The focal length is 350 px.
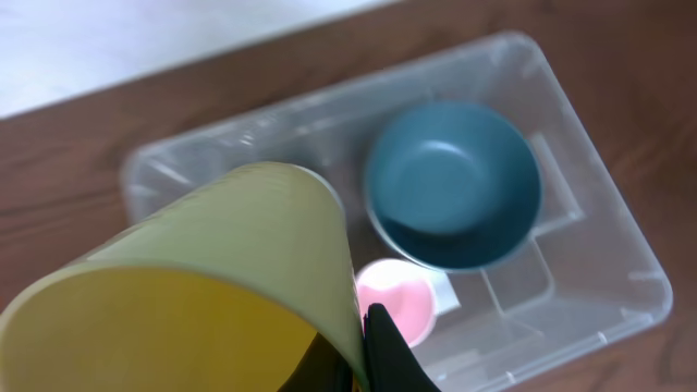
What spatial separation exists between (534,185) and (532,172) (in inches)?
0.50

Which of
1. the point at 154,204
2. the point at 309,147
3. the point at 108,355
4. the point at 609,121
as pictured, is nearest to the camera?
the point at 108,355

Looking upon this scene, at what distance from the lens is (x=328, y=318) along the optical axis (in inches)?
2.88

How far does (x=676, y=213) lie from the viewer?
437 millimetres

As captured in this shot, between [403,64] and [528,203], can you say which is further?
[403,64]

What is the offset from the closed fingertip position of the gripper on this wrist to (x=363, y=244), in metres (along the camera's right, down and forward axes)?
(0.015, 0.022, 0.317)

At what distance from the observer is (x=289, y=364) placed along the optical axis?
116 millimetres

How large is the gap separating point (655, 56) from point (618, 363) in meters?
0.416

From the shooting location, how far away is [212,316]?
0.426 ft

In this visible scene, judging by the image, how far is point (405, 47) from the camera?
1.579ft

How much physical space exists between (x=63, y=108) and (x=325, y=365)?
544 mm

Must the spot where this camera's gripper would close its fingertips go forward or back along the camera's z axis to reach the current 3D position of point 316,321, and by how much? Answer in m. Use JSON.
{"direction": "back", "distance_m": 0.026}

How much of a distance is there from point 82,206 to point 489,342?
1.636 feet

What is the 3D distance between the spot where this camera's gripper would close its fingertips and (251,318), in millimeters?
53

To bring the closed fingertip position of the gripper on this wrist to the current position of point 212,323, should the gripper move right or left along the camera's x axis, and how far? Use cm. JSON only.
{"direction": "left", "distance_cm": 4.9}

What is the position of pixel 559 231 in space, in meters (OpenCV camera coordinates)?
(0.251, 0.042, 0.424)

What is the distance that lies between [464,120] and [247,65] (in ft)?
0.956

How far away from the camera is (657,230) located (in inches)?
16.96

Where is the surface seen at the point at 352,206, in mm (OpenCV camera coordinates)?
(1, 11, 423)

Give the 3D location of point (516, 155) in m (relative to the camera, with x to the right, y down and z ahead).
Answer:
(0.163, -0.041, 0.347)

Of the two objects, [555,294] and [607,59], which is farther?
[607,59]

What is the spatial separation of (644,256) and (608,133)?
0.776 feet

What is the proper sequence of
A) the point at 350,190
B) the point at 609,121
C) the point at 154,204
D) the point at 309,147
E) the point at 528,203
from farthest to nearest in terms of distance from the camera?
1. the point at 609,121
2. the point at 350,190
3. the point at 309,147
4. the point at 528,203
5. the point at 154,204

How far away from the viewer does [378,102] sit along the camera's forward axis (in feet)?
1.155

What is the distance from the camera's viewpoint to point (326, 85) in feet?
1.519

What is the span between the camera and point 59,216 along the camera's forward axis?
0.413m
